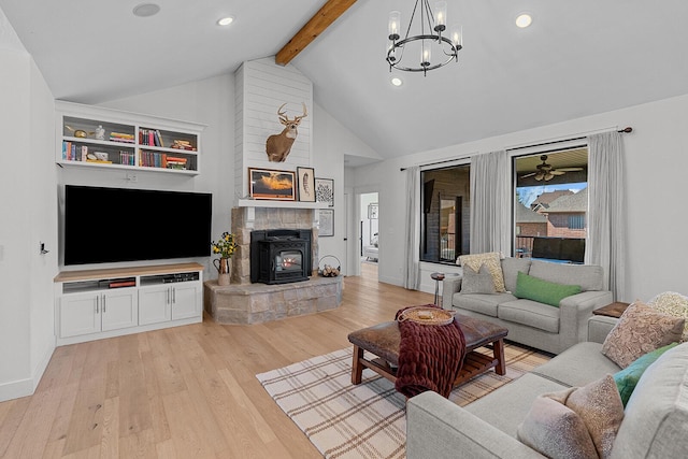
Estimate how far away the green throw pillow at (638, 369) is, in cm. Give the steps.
Endpoints: (680, 343), (624, 408)
Actual span ≈ 32.4 cm
Span in the image = √((680 - 624)² + (408 - 343)²) = 86 px
Focal length ≈ 340 px
Distance = focal length × actual span / span in the image = 340 × 32.4 / 86 = 128.1 cm
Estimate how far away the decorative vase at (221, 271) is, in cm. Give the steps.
Endpoints: (221, 257), (222, 286)
Actual span ≈ 38.6 cm
Span in the image = √((222 - 221)² + (286 - 257)²) = 29 px
Distance = focal length × actual span / span in the image = 340 × 38.6 / 29 = 452.6 cm
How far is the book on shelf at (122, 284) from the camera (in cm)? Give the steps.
Endpoints: (108, 285), (136, 282)
Actual span ≈ 31.7 cm
Span in the image = √((136 - 108)² + (285 - 282)²) = 28 px
Distance = focal length × actual span / span in the image = 340 × 31.7 / 28 = 384.9 cm
